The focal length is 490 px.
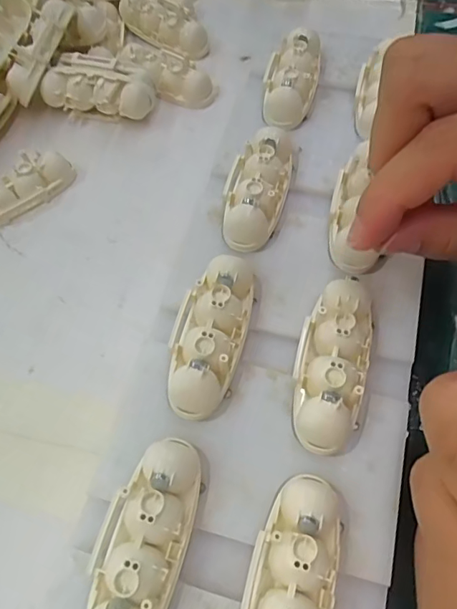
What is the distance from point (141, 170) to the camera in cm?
26.2

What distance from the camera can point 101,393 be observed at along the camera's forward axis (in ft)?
0.654

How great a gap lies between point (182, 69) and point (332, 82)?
0.273 feet

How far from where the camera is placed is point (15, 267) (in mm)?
233

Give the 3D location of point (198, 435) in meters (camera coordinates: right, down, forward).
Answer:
(-0.011, 0.046, 0.171)

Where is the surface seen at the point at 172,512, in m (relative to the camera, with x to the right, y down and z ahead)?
(-0.017, 0.064, 0.149)

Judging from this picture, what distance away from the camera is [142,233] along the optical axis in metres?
0.237

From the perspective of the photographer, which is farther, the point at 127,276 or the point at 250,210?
the point at 127,276

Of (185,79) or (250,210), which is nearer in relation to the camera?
(250,210)

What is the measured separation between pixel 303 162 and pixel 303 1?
0.162 m

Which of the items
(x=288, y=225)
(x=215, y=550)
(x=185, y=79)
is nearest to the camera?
(x=215, y=550)

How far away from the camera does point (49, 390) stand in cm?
20.2

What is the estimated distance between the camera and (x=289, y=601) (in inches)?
5.35

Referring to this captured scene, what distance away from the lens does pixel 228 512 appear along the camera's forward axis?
159 mm

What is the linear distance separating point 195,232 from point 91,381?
78 millimetres

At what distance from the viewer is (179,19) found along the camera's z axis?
28.7 centimetres

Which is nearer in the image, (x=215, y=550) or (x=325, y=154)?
(x=215, y=550)

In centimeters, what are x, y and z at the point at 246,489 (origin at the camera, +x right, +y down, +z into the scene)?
(0.6, 6.2, 16.2)

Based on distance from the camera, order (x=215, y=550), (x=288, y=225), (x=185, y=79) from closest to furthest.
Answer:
(x=215, y=550)
(x=288, y=225)
(x=185, y=79)

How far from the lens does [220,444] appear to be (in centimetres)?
16.9

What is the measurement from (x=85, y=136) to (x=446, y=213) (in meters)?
0.201

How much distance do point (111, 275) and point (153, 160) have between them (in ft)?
0.246

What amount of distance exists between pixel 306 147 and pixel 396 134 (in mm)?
91
